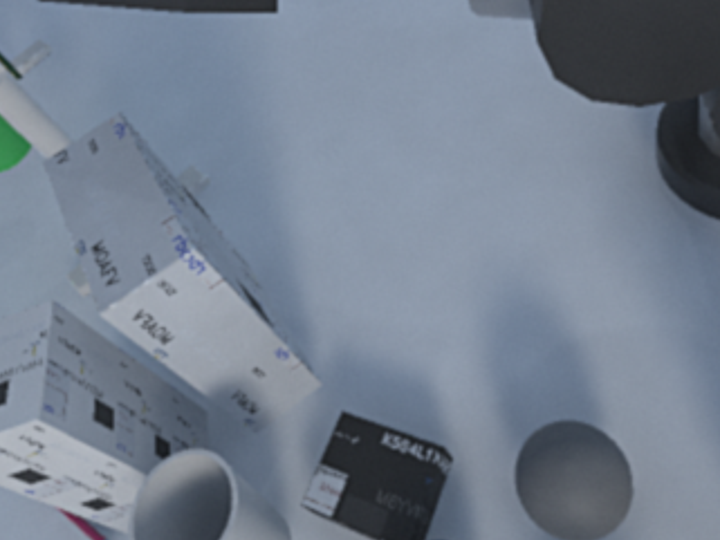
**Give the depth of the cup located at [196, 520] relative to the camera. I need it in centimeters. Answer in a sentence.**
The camera's distance to the cup located at [196, 520] comes out to 47.3 cm.

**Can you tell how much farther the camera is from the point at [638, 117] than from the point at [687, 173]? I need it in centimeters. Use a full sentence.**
In this image, the point at [638, 117] is behind the point at [687, 173] by roughly 7.9 cm.

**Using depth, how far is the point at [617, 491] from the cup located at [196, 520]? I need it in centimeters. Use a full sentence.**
The real-world distance between the point at [617, 491] and the cup located at [196, 520] is approximately 26.1 cm.

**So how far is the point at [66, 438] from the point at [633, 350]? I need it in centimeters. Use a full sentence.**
The straight-line distance between the point at [66, 438] and the point at [633, 350] is 35.8 cm.

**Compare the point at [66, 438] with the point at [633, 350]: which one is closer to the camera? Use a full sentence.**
Measured from the camera, the closer of the point at [66, 438] and the point at [633, 350] is the point at [66, 438].

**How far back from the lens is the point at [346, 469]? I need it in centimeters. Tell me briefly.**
The point at [346, 469] is at a depth of 47.6 cm.

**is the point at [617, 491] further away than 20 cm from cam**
Yes

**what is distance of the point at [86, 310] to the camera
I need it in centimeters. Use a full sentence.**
The estimated depth of the point at [86, 310] from the camera is 66.1 cm.

